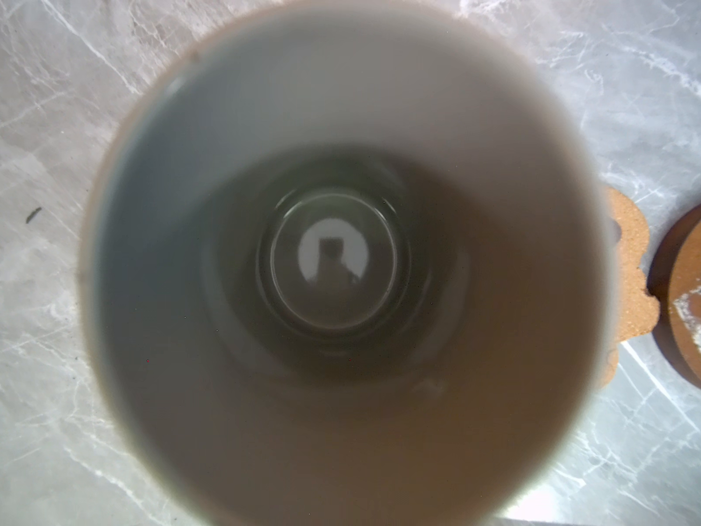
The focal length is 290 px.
Prompt: How far does the surface at (120,447) sit from the surface at (585,107) (meters)? Format: JSON
Response: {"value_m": 0.325}

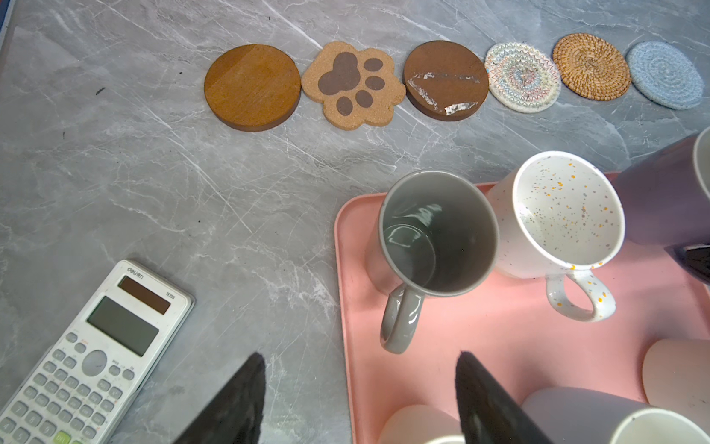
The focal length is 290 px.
Prompt: How far does the surface at (339,101) sit from the surface at (472,432) (meters)? Format: JSON
Response: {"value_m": 0.321}

